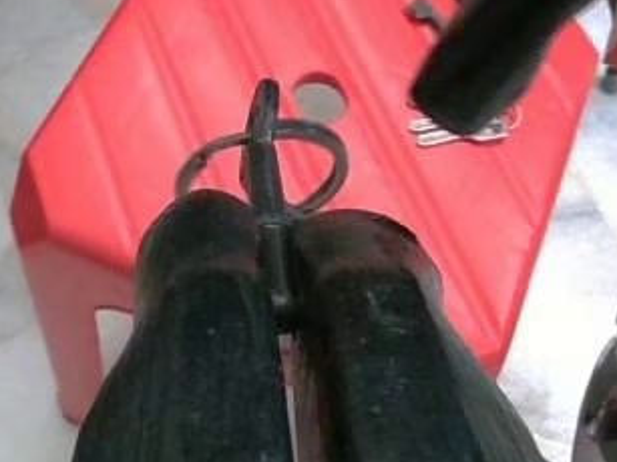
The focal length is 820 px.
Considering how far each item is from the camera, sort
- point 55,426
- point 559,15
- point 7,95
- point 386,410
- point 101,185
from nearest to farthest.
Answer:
point 386,410
point 559,15
point 101,185
point 55,426
point 7,95

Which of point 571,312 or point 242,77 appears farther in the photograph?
point 571,312

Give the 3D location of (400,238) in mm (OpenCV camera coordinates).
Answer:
(10, 1, 94)

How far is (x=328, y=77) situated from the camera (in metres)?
0.441

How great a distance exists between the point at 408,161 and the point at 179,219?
338 mm

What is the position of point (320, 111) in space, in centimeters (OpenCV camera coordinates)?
(0.6, -6.3, 43.3)

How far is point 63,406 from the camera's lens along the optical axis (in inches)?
29.40

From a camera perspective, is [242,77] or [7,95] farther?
[7,95]

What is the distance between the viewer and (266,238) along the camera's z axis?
0.100 m

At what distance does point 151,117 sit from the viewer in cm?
42.2

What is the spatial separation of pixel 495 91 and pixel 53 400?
0.738m

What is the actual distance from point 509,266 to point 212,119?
0.165 metres

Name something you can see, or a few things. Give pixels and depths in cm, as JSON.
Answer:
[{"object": "thin metal hook", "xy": [262, 157], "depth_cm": 14.8}]

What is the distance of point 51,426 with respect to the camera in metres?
0.773

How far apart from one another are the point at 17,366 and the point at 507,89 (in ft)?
2.482

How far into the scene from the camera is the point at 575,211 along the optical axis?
0.905 m

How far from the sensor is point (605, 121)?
95.6cm

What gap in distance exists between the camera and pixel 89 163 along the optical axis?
408mm
